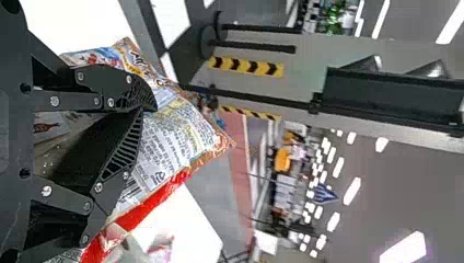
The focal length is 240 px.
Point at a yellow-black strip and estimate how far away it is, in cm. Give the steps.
Location: (259, 68)
Opposite edges: (208, 62), (284, 71)
Size in the image = √((284 − 208)² + (71 − 62)²) = 77 px
Physical size ≈ 79.8 cm
Distance = focal length × physical size / size in the image = 240 × 79.8 / 77 = 248.7 cm
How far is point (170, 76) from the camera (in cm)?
193.3
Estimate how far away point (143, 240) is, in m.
0.690
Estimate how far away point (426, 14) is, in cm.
402.0
